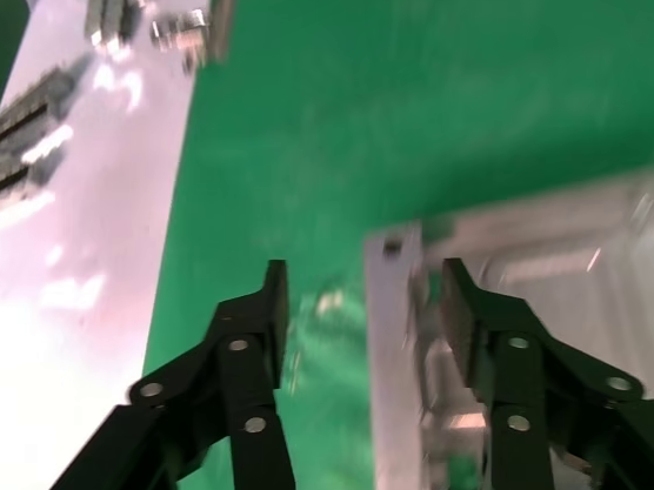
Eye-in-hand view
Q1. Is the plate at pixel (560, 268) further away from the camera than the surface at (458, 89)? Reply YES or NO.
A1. NO

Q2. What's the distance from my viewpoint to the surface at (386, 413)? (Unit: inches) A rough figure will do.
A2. 8 inches

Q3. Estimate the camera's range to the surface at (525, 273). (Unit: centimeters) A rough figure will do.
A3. 20 centimeters

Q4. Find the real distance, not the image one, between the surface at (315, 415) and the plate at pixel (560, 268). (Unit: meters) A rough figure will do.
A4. 0.11 meters

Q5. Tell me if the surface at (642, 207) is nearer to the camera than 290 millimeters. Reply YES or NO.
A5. YES

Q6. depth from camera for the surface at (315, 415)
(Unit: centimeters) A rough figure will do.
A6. 21 centimeters

